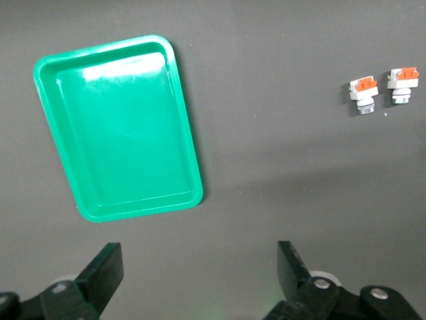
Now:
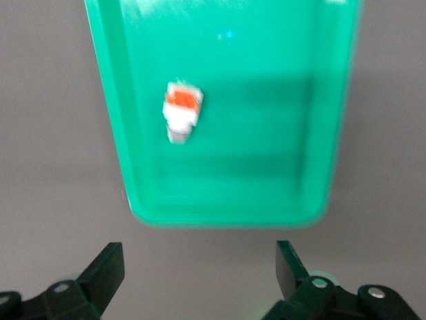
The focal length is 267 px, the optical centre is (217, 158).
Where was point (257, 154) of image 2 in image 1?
[156, 165]
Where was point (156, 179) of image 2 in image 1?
[97, 193]
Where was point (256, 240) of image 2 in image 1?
[174, 229]
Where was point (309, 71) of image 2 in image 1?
[171, 110]
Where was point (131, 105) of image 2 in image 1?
[73, 146]
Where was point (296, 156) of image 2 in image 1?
[181, 163]
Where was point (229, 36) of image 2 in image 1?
[122, 98]
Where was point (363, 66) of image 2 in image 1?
[201, 103]
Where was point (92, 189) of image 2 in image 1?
[58, 207]
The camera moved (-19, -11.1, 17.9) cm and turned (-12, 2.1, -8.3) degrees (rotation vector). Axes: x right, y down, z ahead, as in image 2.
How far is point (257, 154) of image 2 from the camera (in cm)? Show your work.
In image 1: (156, 165)
Lens distortion: small
Corrected for the turn = (156, 165) rotated by (12, -2.1, 8.3) degrees = (148, 99)
Shift in x = 148 - 257 = -109 px
Pixels from centre = 148 - 217 = -69 px
Depth = (focal length * move right - pixels from centre * move ahead) / shift = (267 * (-19) - (-69) * 17.9) / (-109) = (-5073 - (-1235.1)) / (-109) = -3837.9 / (-109) = 35.2 cm
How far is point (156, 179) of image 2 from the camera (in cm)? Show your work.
In image 1: (97, 193)
Lens distortion: small
Corrected for the turn = (97, 193) rotated by (12, -2.1, 8.3) degrees = (85, 118)
Shift in x = 85 - 156 = -71 px
Pixels from centre = 85 - 217 = -132 px
Depth = (focal length * move right - pixels from centre * move ahead) / shift = (267 * (-19) - (-132) * 17.9) / (-71) = (-5073 - (-2362.8)) / (-71) = -2710.2 / (-71) = 38.2 cm
